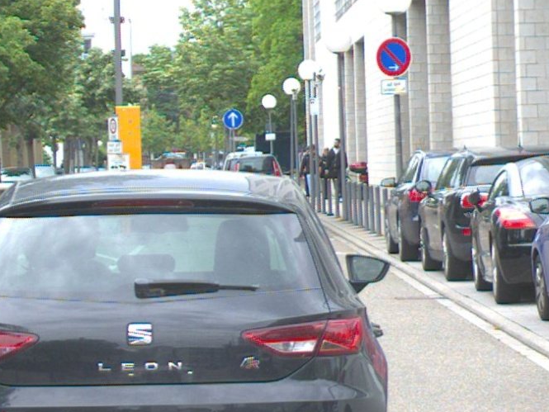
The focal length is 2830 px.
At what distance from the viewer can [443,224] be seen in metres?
34.3

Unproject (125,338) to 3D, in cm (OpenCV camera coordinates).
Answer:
(-49, 43, 923)

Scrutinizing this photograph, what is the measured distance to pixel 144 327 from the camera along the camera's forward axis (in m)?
9.27

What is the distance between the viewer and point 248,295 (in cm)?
935

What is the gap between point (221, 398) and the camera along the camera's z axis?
9214 mm

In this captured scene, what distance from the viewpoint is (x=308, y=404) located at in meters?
9.31

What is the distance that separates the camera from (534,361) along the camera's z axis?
64.0 feet

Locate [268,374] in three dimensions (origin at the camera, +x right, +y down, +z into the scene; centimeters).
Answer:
(-2, 55, 926)

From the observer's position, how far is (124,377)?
9.27m

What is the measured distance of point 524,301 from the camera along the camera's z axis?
25954 millimetres

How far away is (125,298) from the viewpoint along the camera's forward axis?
9.25 meters

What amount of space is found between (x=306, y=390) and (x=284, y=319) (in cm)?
24

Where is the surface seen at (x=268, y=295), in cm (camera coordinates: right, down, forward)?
(-2, 29, 937)
